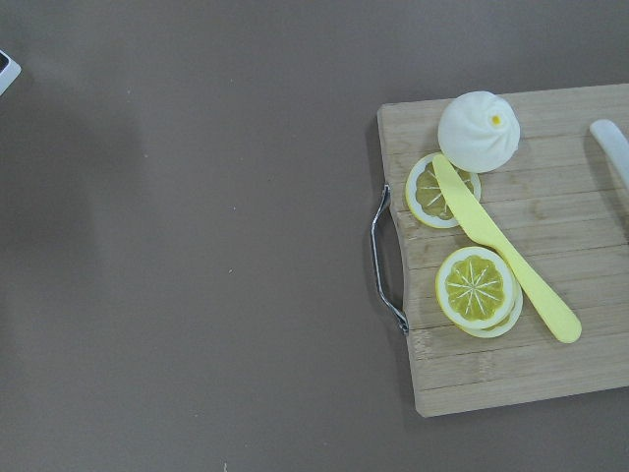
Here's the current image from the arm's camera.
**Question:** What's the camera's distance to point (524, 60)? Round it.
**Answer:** Approximately 15 inches

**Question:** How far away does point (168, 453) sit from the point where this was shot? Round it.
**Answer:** Approximately 13 inches

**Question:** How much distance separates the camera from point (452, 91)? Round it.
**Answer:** Approximately 15 inches

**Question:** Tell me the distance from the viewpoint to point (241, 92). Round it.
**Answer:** Approximately 14 inches

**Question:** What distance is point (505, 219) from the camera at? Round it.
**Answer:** Approximately 14 inches

